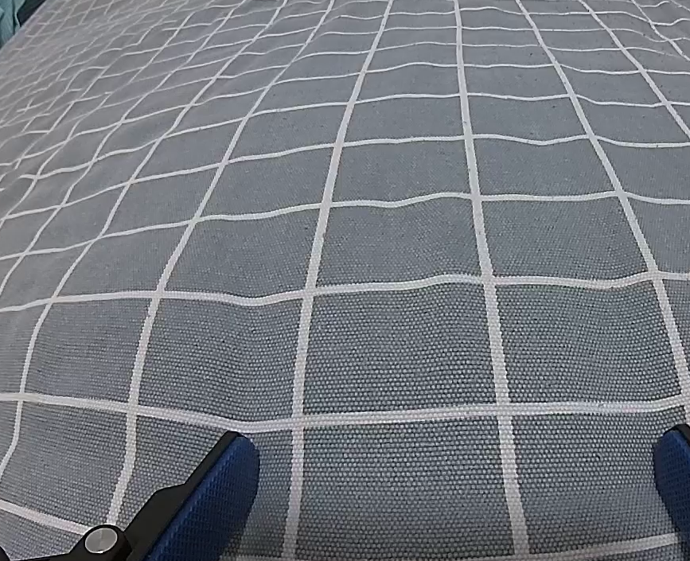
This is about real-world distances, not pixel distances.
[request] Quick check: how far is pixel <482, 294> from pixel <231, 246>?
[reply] Roughly 0.08 m in a straight line.
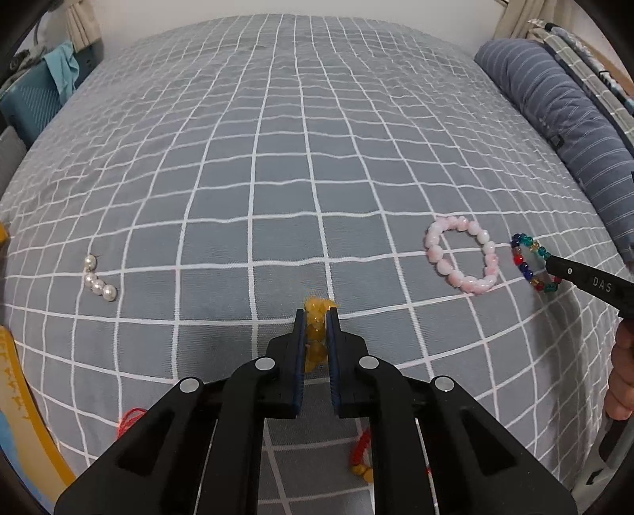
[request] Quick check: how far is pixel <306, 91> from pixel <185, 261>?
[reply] Roughly 0.29 m in a straight line.
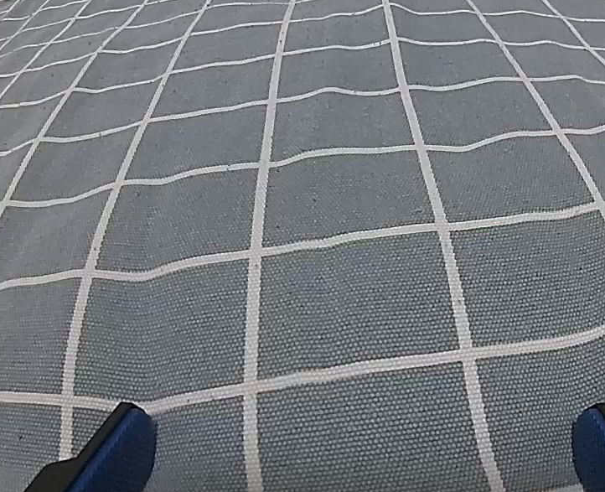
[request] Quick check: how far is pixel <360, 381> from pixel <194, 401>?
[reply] Roughly 0.04 m in a straight line.
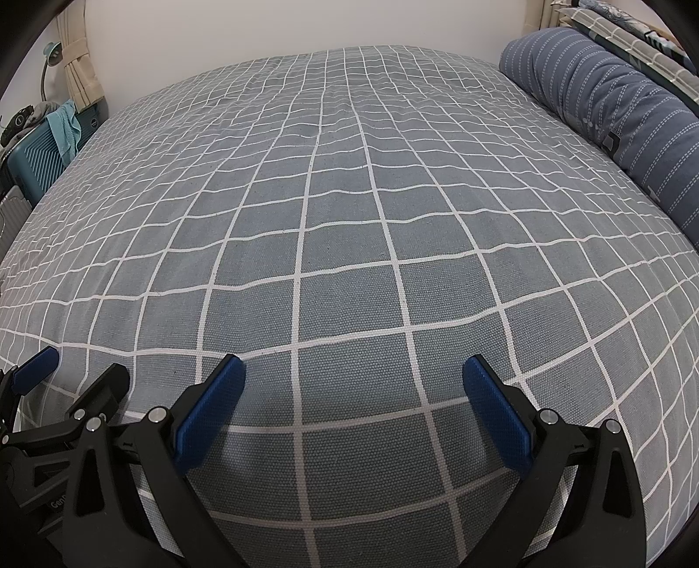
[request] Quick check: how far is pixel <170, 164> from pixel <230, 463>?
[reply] Roughly 0.34 m in a straight line.
